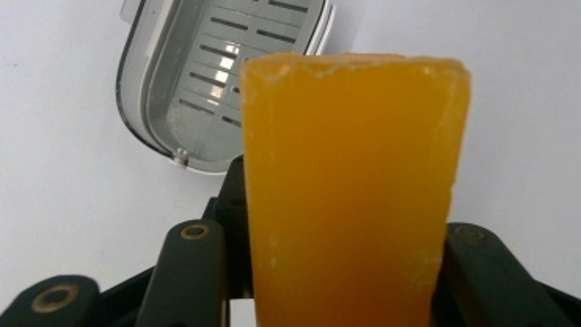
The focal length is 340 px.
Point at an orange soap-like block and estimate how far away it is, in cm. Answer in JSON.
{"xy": [354, 117], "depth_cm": 6.2}
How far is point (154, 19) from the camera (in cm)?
17.4
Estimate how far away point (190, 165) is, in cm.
18.3
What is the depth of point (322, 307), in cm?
7.4
